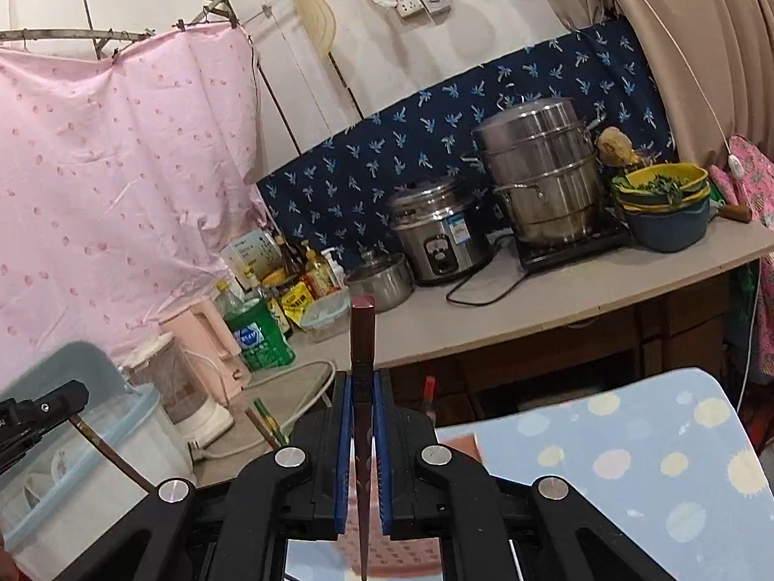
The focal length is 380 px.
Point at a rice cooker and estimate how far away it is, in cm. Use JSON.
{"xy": [437, 241], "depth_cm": 95.0}
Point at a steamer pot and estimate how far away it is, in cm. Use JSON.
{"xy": [544, 174], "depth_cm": 71.8}
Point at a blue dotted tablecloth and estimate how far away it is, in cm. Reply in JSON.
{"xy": [665, 460], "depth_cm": 28.6}
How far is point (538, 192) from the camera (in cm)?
73.6
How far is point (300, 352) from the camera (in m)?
1.009
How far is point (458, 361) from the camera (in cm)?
83.2
